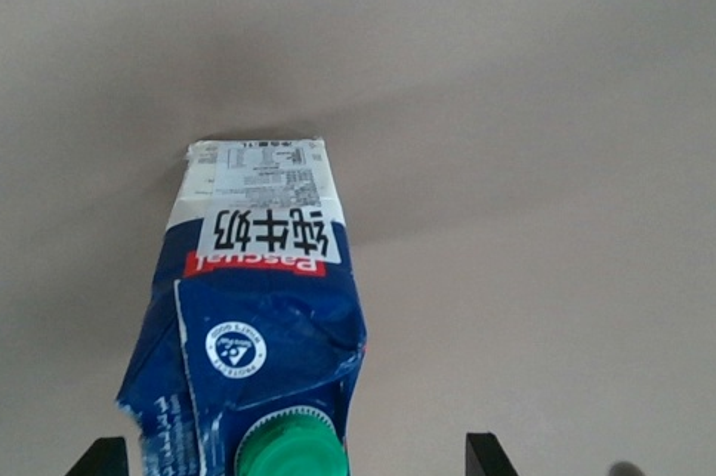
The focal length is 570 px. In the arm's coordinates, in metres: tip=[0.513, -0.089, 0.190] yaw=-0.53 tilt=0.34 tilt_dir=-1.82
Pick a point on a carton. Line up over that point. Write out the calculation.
Carton: at (253, 374)
Spot straight below the gripper: (297, 444)
Gap right in the image ≈ -0.011 m
Gap up in the image ≈ 0.020 m
Image right, in the arm's axes = (cos(yaw), sin(yaw)) = (cos(-0.53), sin(-0.53)) = (0.863, -0.506)
Image up, in the arm's axes = (-sin(yaw), cos(yaw)) = (0.506, 0.863)
Move = gap right * image right + gap up * image up = -0.011 * (0.863, -0.506) + 0.020 * (0.506, 0.863) = (0.001, 0.023) m
Goal = tip + move = (0.513, -0.089) + (0.001, 0.023) = (0.514, -0.066) m
Length of the move = sqrt(0.001^2 + 0.023^2) = 0.023 m
Lined up to begin with (within 0.02 m)? 0.023 >= 0.02, so no
